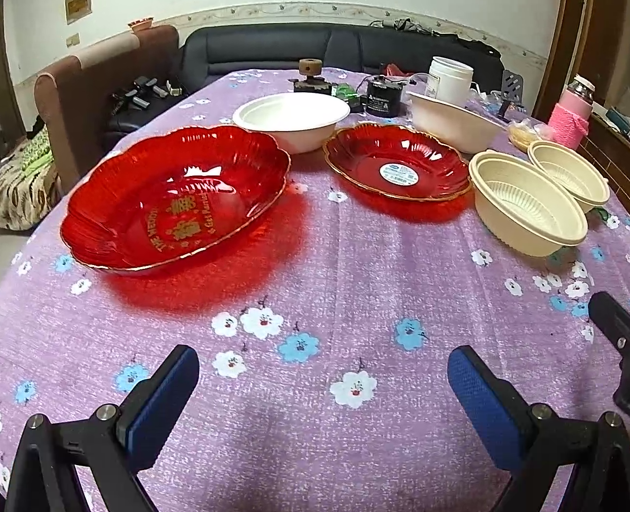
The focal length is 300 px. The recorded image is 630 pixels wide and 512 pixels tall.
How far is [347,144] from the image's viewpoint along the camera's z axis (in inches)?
12.76

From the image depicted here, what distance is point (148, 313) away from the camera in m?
0.183

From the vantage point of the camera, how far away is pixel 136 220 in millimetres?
247

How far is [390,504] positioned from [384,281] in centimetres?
15.2

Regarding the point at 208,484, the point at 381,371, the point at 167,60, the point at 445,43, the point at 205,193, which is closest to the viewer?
the point at 208,484

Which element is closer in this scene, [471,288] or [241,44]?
[471,288]

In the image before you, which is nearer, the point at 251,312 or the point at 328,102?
the point at 251,312

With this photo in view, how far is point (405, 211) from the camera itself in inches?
10.78

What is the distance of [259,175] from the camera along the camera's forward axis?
0.875 feet

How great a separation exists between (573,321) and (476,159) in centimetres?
18.7

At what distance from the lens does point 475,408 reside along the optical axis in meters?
0.079

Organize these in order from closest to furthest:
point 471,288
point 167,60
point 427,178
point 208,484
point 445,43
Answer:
point 208,484
point 471,288
point 427,178
point 445,43
point 167,60

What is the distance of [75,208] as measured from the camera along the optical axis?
0.656 feet

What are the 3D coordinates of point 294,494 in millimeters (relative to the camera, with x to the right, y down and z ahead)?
(-11, 119, 113)

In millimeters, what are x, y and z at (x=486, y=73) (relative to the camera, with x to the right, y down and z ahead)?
(910, -987, 1180)

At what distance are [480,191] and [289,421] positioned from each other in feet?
0.781

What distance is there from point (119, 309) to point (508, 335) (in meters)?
0.289

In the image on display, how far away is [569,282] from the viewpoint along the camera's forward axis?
0.218 metres

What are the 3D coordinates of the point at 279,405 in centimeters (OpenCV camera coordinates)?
(-2.0, 8.2, 14.8)

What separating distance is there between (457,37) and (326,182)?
1.632 metres

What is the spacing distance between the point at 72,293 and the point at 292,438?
20.7 cm

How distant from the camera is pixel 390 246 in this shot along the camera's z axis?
24.0cm

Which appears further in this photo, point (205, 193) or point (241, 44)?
point (241, 44)
